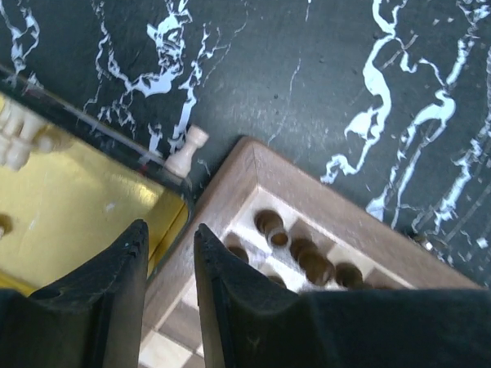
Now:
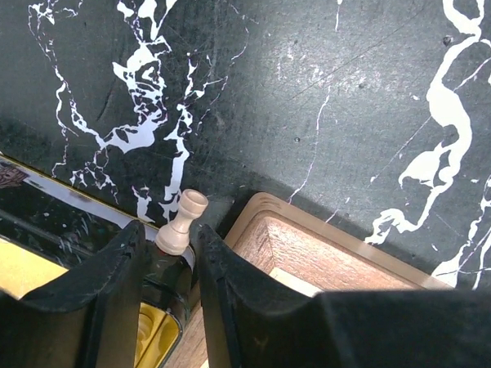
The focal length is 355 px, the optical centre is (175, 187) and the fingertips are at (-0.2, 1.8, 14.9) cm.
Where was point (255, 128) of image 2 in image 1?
[246, 86]
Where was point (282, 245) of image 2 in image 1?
[263, 166]
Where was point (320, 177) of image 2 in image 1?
[290, 127]
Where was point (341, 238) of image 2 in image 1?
[304, 170]
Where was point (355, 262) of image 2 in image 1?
[315, 184]
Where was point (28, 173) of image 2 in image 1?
[65, 105]
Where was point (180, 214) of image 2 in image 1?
[188, 143]
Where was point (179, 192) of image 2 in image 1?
[185, 132]
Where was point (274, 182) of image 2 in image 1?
[258, 129]
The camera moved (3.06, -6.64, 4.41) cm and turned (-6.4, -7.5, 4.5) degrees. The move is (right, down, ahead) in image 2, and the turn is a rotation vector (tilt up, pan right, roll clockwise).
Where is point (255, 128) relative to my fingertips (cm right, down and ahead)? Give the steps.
Match in image 1: (246, 86)
Lens distortion: small
Without the rotation = (246, 86) rotated by (6.4, 7.5, -4.5) degrees = (289, 29)
Shift in y = 29 - 128 = -99 px
Pixels from centre = 29 - 187 = -158 px
Depth = (focal length * move down - pixels from centre * move ahead) / shift = (355 * (-6.64) - (-158) * 4.41) / (-99) = (-2357.2 - (-696.78)) / (-99) = -1660.42 / (-99) = 16.8 cm
Right of the camera = (x - centre x) * depth / focal length = (255 - 175) * 16.8 / 355 = 3.8 cm
Down from the camera = (y - centre y) * depth / focal length = (128 - 187) * 16.8 / 355 = -2.8 cm
From the fingertips = (right, down, depth) - fingertips = (3.8, -2.8, 16.8) - (-0.2, 1.8, 14.9) = (4.0, -4.6, 1.9) cm
Between the fingers? no
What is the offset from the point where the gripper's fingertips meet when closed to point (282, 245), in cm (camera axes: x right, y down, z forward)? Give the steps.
Match in image 1: (263, 166)
Lens distortion: small
Without the rotation = (263, 166) rotated by (6.4, 7.5, -4.5) degrees = (312, 115)
Shift in y = 115 - 245 = -130 px
Pixels from centre = 115 - 187 = -72 px
Depth = (focal length * move down - pixels from centre * move ahead) / shift = (355 * (-6.64) - (-72) * 4.41) / (-130) = (-2357.2 - (-317.52)) / (-130) = -2039.68 / (-130) = 15.7 cm
Right of the camera = (x - centre x) * depth / focal length = (282 - 175) * 15.7 / 355 = 4.7 cm
Down from the camera = (y - centre y) * depth / focal length = (245 - 187) * 15.7 / 355 = 2.6 cm
From the fingertips = (right, down, depth) - fingertips = (4.7, 2.6, 15.7) - (-0.2, 1.8, 14.9) = (4.9, 0.8, 0.8) cm
Between the fingers? no
